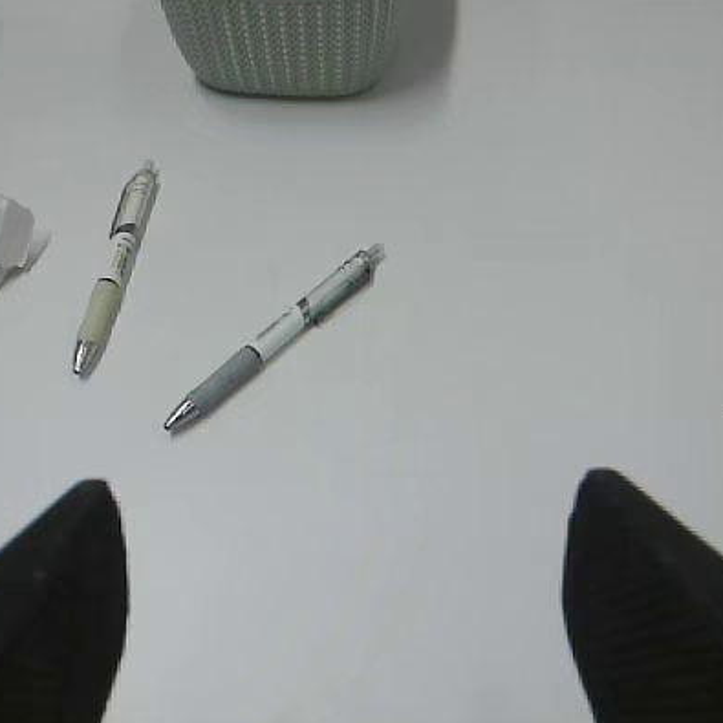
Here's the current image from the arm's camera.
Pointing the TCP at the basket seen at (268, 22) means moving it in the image up.
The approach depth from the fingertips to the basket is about 415 millimeters.
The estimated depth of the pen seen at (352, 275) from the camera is 437 millimeters.
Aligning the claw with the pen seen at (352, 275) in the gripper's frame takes 7 millimeters right and 72 millimeters down.
